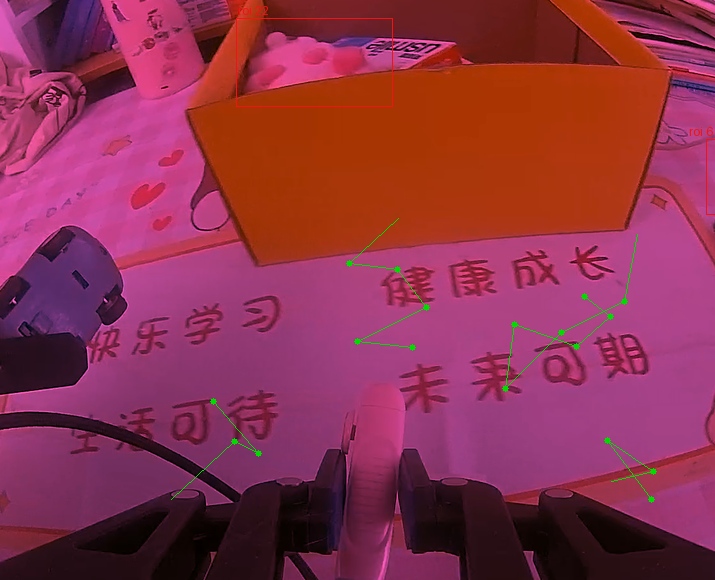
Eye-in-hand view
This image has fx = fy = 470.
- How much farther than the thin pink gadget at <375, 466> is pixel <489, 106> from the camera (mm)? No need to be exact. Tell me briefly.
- 88 millimeters farther.
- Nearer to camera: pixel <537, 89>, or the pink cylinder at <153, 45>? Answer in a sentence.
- Pixel <537, 89> is in front.
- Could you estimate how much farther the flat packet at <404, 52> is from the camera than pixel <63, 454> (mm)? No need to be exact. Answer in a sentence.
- Depth difference is 49 millimeters.
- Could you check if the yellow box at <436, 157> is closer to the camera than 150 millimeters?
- no
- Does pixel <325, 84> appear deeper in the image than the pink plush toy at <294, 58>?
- no
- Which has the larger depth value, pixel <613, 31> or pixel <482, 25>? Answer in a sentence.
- Pixel <482, 25> is further.
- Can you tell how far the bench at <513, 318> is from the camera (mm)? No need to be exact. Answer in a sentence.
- The depth is 251 millimeters.
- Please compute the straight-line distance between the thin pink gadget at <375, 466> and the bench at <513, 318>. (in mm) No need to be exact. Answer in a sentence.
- My estimate is 155 millimeters.
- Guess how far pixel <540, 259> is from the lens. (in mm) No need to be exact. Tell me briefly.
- Roughly 273 millimeters from the viewpoint.
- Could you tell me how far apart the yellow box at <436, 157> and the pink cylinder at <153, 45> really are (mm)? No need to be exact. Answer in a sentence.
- I get 400 millimeters.
